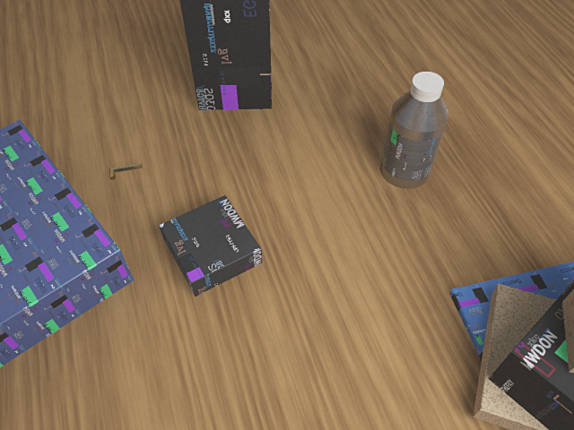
**Camera-to-box at (211, 245) range (cm)? Round it. Just the number.**
56

**does the spot at (29, 64) sit further than 37 cm away from the lens
(Y/N)**
Y.

**What distance separates the bottle at (414, 133) from the box at (211, 245) (cm)? Round it. Just the number.**
23

